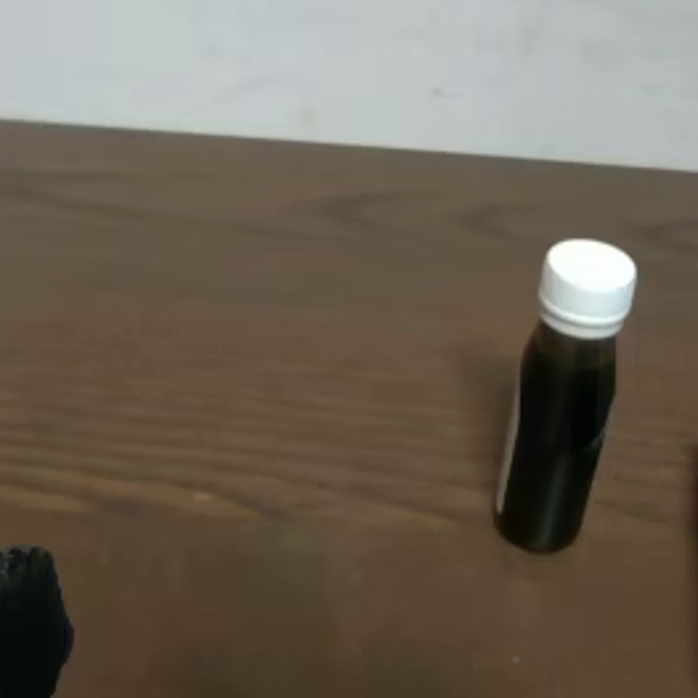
Using the usual image convention with the origin at the top-left corner, which has a greater row index: the white cap at (590, 266) or the bottle at (566, 380)? the bottle
If you counted objects on each side of the photo's vertical midline, which side's count, right or left, would include the white cap at (590, 266)? right
Is the white cap at (590, 266) neither right of the centre nor in the exact middle of the photo? no
If the photo is rotated 90 degrees clockwise, which ends up farther right: the bottle at (566, 380) or the white cap at (590, 266)? the white cap
Which vertical edge of the picture, right or left, is nearest to the bottle at (566, 380)? right
